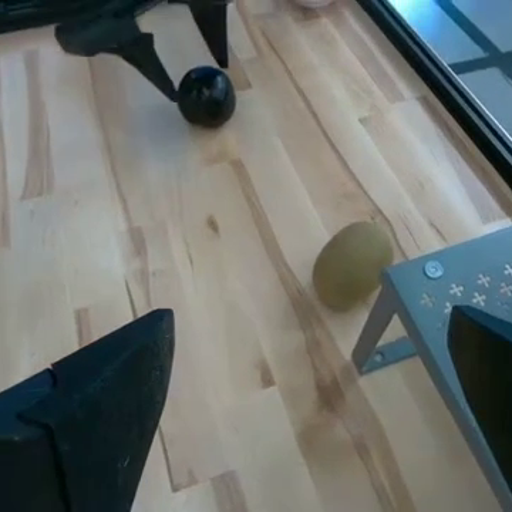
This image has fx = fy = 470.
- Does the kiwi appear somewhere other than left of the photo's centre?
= yes
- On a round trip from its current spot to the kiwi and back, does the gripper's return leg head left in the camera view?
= yes
